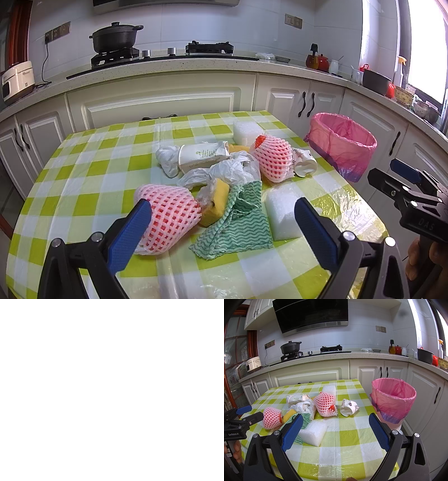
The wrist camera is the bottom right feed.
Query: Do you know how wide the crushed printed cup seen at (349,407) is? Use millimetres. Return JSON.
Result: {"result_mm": 61}
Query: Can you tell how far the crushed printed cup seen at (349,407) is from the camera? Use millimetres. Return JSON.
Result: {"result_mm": 285}
